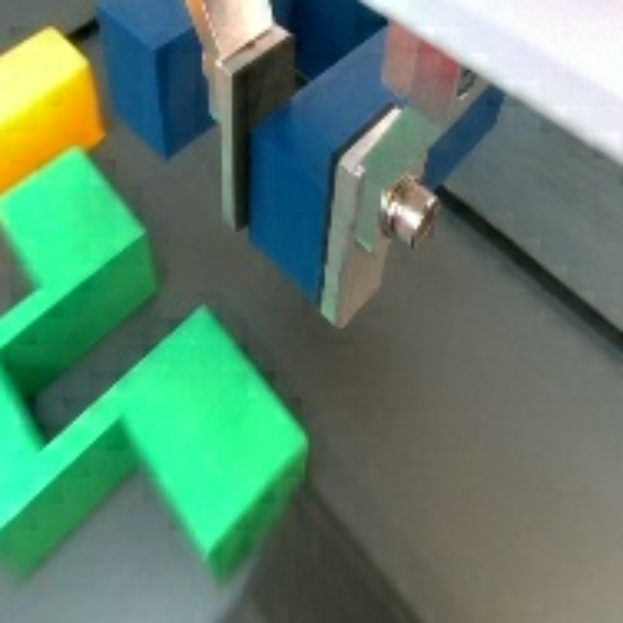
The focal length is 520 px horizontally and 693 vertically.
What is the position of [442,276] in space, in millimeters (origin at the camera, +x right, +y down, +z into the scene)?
(62, -12, 257)

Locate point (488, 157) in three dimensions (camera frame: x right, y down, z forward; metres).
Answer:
(0.085, -0.056, 0.263)

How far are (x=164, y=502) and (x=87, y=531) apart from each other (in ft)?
0.10

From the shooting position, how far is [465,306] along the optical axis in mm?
250

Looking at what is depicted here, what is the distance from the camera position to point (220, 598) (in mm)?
181

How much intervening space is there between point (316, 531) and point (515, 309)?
0.14 meters

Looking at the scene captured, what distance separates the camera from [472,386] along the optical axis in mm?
229

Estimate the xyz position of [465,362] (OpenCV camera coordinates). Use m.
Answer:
(0.067, 0.017, 0.235)

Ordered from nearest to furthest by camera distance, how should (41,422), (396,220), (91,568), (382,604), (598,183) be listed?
(396,220) < (382,604) < (91,568) < (41,422) < (598,183)

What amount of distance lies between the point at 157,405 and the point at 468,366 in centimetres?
13.5

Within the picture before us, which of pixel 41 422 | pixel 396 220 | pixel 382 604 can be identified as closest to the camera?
pixel 396 220

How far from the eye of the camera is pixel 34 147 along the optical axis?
259 millimetres

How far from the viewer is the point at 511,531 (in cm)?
20.0

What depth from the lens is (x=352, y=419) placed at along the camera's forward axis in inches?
8.59

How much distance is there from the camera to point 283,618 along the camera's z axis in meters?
0.16

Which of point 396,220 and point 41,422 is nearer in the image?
point 396,220

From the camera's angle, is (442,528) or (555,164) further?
(555,164)

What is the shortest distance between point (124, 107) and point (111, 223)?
0.150ft

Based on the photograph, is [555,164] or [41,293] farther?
[555,164]

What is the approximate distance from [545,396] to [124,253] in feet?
0.61

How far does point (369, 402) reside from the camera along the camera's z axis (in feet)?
0.73

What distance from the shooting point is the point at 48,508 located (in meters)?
0.17

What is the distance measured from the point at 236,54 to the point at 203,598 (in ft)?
0.45
